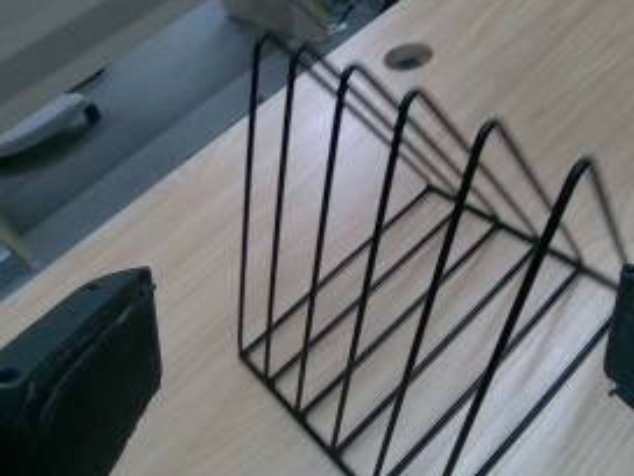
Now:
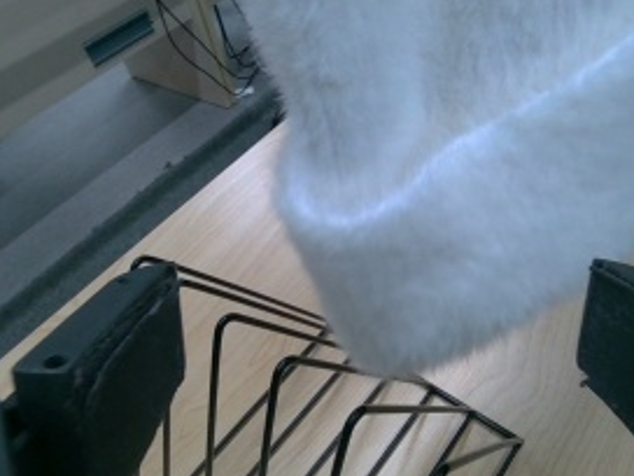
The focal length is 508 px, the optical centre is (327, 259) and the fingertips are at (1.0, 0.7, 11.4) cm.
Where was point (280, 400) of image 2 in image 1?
[382, 247]
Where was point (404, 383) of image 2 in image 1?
[507, 238]
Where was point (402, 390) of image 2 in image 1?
[502, 248]
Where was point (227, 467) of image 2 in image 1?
[328, 301]
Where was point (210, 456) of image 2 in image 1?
[315, 288]
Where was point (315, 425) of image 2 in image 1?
[412, 274]
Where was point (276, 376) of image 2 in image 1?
[378, 227]
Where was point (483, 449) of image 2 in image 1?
[592, 300]
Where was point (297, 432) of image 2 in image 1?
[395, 278]
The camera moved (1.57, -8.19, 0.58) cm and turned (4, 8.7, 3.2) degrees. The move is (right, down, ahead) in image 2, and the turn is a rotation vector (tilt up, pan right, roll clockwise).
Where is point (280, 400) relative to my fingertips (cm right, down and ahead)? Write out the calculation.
Match in image 1: (382, 247)
Lens distortion: small
With the camera's turn undone = (382, 247) rotated by (-4, -8.7, -3.2) degrees = (305, 282)
Shift in y = 282 − 400 = -118 px
Pixels from centre = 282 − 259 = 23 px
Depth = (focal length × move down − pixels from centre × move ahead) / shift = (508 × (-8.19) − 23 × 0.58) / (-118) = (-4160.52 − 13.34) / (-118) = -4173.86 / (-118) = 35.4 cm
Right of the camera = (x − centre x) × depth / focal length = (280 − 327) × 35.4 / 508 = -3.3 cm
Down from the camera = (y − centre y) × depth / focal length = (400 − 259) × 35.4 / 508 = 9.8 cm
Offset = (right, down, depth) − fingertips = (-3.3, 9.8, 35.4) − (1.0, 0.7, 11.4) = (-4.3, 9.1, 24.0) cm
Would closing now pinch that exact spot? no
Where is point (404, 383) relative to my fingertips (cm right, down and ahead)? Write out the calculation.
Match in image 1: (507, 238)
Lens distortion: small
With the camera's turn undone = (507, 238) rotated by (-4, -8.7, -3.2) degrees = (423, 266)
Shift in y = 266 − 383 = -117 px
Pixels from centre = 266 − 259 = 7 px
Depth = (focal length × move down − pixels from centre × move ahead) / shift = (508 × (-8.19) − 7 × 0.58) / (-117) = (-4160.52 − 4.06) / (-117) = -4164.58 / (-117) = 35.6 cm
Right of the camera = (x − centre x) × depth / focal length = (404 − 327) × 35.6 / 508 = 5.4 cm
Down from the camera = (y − centre y) × depth / focal length = (383 − 259) × 35.6 / 508 = 8.7 cm
Offset = (right, down, depth) − fingertips = (5.4, 8.7, 35.6) − (1.0, 0.7, 11.4) = (4.4, 8.0, 24.2) cm
Would closing now pinch that exact spot? no
